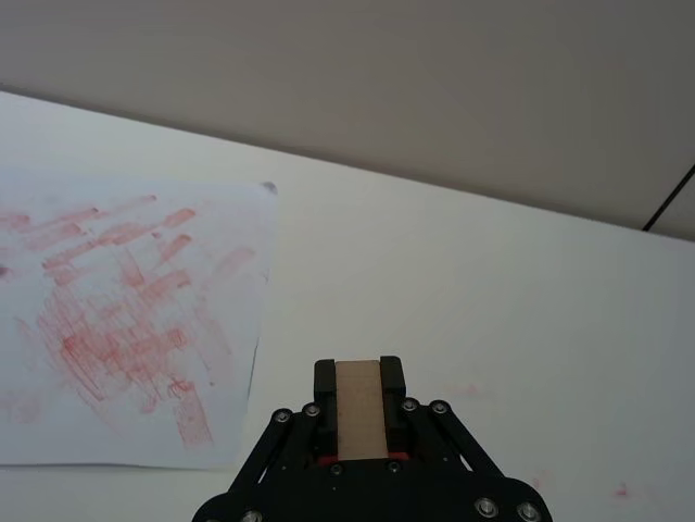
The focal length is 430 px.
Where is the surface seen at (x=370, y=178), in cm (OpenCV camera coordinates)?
(1.7, -6.6, 34.2)

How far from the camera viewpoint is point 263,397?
0.21 m

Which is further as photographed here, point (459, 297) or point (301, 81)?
point (301, 81)

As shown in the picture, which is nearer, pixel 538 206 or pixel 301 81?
pixel 301 81

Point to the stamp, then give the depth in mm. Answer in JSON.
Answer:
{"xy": [361, 409], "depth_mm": 149}

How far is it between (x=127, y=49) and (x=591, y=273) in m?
0.39

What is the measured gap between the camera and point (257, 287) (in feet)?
0.85

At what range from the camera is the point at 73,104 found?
1.211 feet

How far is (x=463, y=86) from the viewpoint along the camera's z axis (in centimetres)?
31.0

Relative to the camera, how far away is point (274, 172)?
33.1 centimetres

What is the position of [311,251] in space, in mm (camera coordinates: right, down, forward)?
(-26, -6, 283)

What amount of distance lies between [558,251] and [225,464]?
26.3cm

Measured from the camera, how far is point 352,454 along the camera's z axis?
0.462ft

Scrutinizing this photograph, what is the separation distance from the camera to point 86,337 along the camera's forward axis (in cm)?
22.2

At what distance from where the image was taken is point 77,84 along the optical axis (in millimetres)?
357

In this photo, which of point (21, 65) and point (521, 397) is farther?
point (21, 65)

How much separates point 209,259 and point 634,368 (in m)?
0.27

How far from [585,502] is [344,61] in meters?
0.31
